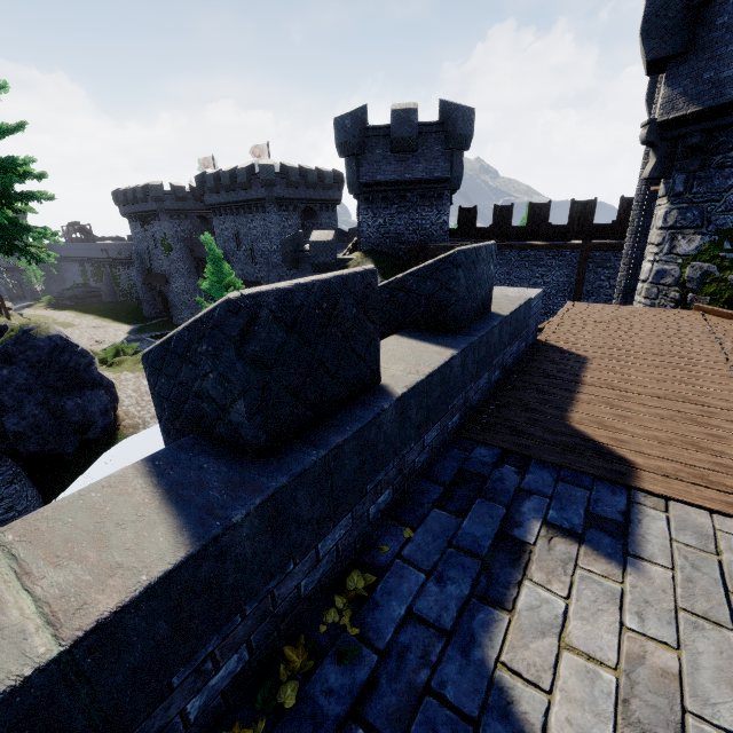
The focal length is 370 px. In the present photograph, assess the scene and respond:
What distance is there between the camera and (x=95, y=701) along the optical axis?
1.35 meters

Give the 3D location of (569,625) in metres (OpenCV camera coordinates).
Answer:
(1.25, 1.59, 2.25)

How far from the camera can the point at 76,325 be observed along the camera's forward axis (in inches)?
1950

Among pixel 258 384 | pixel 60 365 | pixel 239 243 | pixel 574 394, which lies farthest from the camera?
pixel 239 243

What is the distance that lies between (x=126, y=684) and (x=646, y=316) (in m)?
10.6

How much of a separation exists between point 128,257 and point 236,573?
71.6 meters

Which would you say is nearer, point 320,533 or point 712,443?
point 320,533

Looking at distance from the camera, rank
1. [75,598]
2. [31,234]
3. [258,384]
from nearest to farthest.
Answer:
1. [75,598]
2. [258,384]
3. [31,234]

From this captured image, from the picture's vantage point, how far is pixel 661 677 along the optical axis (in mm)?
1985

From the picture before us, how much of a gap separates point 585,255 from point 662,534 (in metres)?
18.8

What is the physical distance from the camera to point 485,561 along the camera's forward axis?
270 centimetres

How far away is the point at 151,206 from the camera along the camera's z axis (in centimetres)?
4550

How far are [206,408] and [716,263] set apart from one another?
11873 mm

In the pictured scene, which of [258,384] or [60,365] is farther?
[60,365]

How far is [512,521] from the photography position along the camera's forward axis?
3043 millimetres

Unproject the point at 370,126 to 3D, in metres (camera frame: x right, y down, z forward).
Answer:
(0.20, -12.17, 18.59)

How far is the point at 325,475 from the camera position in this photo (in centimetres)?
227

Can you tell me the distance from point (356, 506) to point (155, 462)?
1364 mm

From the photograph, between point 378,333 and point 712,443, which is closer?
point 378,333

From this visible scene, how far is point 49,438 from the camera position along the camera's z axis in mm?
17156

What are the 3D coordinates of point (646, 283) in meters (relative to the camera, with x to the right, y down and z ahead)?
(8.23, -2.44, 10.77)

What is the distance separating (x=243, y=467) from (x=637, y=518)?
10.3ft

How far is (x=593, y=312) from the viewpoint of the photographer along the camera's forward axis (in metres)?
9.17
